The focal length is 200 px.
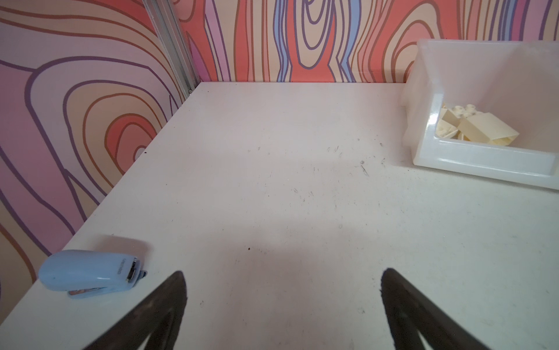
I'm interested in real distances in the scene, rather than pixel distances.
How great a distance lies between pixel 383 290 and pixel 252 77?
438mm

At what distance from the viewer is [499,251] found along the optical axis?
0.166 m

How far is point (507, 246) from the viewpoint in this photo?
168 mm

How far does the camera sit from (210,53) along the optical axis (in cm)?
41.4

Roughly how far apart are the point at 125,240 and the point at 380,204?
262 mm

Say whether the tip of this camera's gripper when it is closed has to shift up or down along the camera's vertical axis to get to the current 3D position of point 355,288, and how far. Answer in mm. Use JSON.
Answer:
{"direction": "down", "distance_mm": 37}

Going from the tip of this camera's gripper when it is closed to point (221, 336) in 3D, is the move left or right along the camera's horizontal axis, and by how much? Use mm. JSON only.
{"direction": "left", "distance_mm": 43}

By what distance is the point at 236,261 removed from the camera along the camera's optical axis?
0.580ft

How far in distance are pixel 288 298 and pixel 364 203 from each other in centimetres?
11.4

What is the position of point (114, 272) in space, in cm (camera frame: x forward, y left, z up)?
(15.2, 12.9, -7.3)

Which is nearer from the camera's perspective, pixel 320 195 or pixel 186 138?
pixel 320 195

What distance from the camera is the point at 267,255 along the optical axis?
7.00 inches

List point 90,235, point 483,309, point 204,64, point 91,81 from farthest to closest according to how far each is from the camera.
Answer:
point 204,64, point 91,81, point 90,235, point 483,309

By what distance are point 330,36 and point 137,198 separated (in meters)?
0.393

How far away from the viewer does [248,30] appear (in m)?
0.375

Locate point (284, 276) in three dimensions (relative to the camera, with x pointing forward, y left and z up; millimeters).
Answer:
(166, -3, -83)

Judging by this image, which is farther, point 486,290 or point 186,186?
point 186,186

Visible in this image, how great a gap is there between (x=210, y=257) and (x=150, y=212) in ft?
0.303

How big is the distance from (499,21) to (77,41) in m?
0.610

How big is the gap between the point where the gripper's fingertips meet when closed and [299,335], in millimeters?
76

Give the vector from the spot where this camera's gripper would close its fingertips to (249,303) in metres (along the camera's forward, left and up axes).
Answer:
(0.060, 0.024, -0.047)

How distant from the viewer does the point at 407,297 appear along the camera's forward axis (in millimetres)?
74

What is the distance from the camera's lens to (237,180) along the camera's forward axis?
0.778 feet

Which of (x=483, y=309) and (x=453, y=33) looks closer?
(x=483, y=309)

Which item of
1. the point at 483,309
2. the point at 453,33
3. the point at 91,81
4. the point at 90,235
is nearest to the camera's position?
the point at 483,309

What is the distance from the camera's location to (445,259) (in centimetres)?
16.5

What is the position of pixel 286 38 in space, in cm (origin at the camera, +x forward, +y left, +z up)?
(37.4, -1.2, 24.0)
